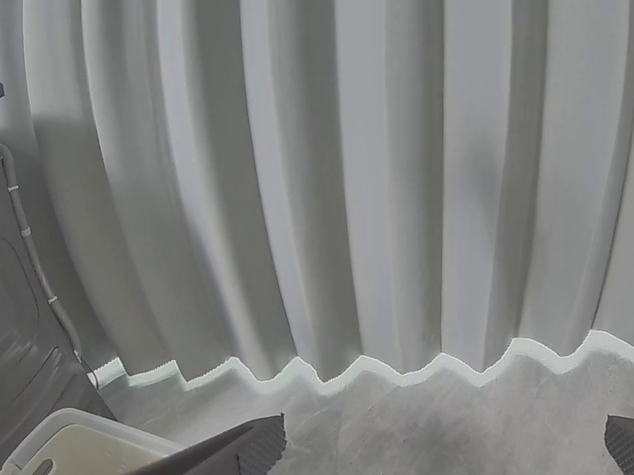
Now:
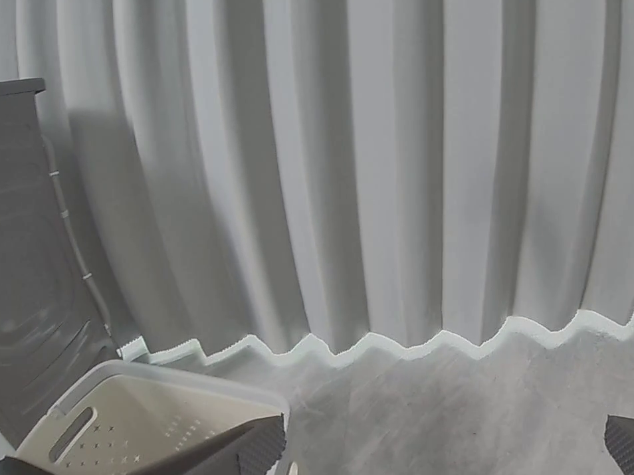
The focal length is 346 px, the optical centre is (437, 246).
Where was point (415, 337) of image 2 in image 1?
[412, 362]
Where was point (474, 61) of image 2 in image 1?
[479, 55]
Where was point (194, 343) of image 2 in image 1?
[173, 366]
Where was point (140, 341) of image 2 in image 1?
[116, 363]
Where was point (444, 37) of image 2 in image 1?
[444, 28]
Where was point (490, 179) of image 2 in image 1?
[497, 191]
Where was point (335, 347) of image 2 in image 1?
[324, 373]
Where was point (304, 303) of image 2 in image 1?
[289, 324]
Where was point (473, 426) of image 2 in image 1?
[476, 467]
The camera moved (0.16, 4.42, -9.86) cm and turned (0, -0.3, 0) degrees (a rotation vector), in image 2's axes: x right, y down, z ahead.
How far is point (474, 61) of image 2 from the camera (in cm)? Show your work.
In image 1: (479, 55)
Lens distortion: too large to triangulate
Estimated depth ≈ 68.8 cm
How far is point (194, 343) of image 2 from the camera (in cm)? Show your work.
In image 1: (173, 366)
Lens distortion: too large to triangulate
Estimated depth ≈ 95.0 cm
